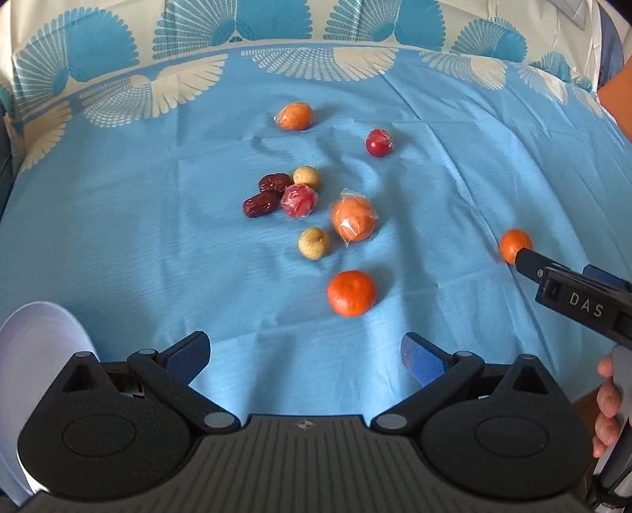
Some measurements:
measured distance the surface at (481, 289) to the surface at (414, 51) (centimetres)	49.0
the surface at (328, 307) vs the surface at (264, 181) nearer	surface at (328, 307)
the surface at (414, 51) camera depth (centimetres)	44.1
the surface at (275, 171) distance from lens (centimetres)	29.6
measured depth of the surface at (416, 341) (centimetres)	12.3
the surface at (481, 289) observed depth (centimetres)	24.4
